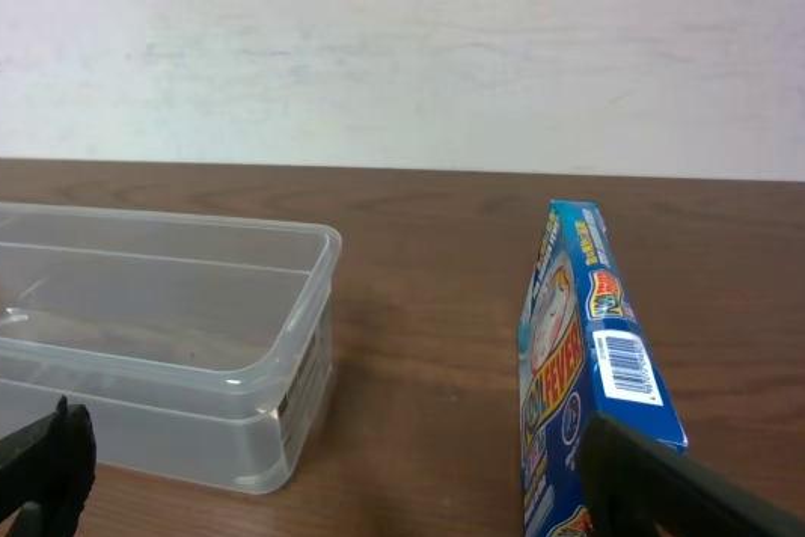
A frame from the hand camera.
Align with the blue carton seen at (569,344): left or right? Use a full sentence.
Answer: The lateral correction needed for the blue carton is to the right.
Robot self-check: advance 20 cm in gripper direction; still short of the blue carton? Write 1 for yes and 0 for no.
Answer: 0
